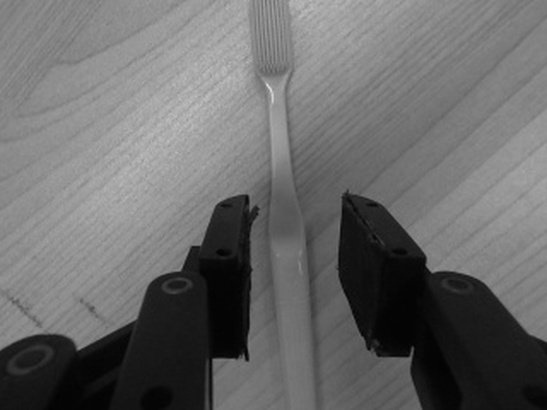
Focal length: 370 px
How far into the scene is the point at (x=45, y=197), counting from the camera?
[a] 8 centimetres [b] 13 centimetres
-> b
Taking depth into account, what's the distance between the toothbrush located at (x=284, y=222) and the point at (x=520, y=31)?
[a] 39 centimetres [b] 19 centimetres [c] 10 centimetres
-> c
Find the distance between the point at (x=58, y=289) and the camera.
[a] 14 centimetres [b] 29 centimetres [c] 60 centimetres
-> a
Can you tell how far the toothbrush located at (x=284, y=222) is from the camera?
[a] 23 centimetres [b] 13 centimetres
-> b
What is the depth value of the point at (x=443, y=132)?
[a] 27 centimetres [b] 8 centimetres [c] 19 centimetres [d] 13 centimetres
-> d
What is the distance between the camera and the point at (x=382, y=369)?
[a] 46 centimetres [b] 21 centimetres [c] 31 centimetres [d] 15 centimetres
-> d
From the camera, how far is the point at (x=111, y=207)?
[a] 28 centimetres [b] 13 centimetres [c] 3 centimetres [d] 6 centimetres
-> b
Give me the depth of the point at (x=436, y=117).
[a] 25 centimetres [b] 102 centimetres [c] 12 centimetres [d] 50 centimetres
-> c
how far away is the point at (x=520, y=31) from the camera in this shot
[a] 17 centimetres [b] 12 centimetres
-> b
